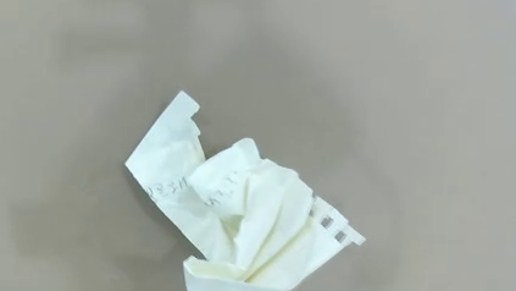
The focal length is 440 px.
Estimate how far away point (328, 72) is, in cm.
18.5
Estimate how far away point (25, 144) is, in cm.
19.0
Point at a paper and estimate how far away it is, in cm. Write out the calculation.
Position in the image: (258, 224)
Edge pixels: (140, 143), (295, 285)
Span in pixels = sqrt((295 - 140)^2 + (285 - 143)^2) = 210 px
Actual span ≈ 9.1 cm
Distance from the camera = focal length * actual span / span in pixels = 440 * 9.1 / 210 = 19.1 cm
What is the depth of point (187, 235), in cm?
19.8
